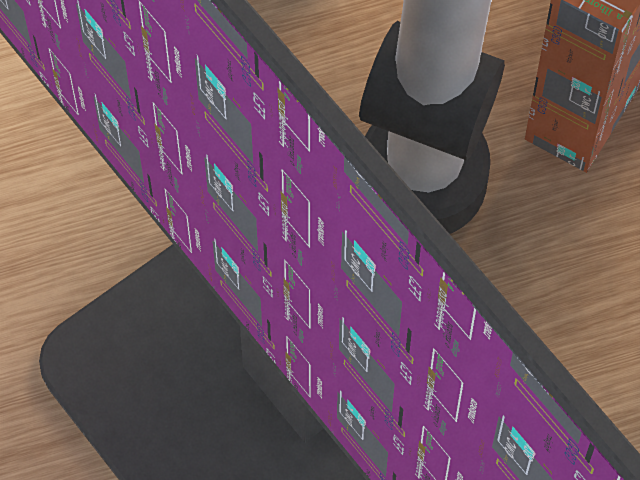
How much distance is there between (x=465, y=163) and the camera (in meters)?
1.368

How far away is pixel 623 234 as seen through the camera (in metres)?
1.389

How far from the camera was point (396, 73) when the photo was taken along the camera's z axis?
1.267m

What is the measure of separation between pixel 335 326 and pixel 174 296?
309 millimetres

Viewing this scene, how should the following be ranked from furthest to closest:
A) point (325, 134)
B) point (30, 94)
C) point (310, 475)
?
point (30, 94) → point (310, 475) → point (325, 134)

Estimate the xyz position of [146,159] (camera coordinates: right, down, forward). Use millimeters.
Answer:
(-83, -39, 1185)

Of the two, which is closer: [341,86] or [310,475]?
[310,475]

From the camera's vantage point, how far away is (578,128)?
1.361 metres

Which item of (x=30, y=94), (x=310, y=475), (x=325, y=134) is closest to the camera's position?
(x=325, y=134)

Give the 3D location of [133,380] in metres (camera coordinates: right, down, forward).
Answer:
(-0.102, 0.077, 1.345)

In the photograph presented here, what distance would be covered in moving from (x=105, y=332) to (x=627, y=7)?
1.110 ft

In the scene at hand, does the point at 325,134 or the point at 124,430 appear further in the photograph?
the point at 124,430

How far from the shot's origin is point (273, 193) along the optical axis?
1018 mm

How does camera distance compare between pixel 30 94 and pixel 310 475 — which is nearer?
pixel 310 475

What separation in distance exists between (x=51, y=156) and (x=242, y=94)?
45.9cm

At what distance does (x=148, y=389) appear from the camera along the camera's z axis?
1.343 m

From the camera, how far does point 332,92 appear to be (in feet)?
4.668

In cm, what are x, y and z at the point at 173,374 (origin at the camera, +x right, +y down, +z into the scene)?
(-8.0, 7.3, 134.6)

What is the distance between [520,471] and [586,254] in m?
0.441

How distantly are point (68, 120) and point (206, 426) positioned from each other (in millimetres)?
205

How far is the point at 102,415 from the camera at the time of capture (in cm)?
133.7

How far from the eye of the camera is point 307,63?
4.691 feet

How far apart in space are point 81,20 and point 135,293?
0.275m
